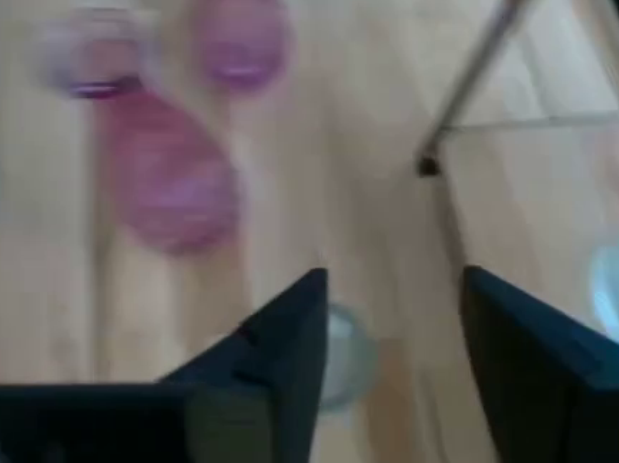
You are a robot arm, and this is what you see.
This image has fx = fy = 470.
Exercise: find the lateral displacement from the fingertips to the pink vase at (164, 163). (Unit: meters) 0.129 m to the left.
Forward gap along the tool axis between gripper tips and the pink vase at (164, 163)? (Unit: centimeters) ~18.2 cm.
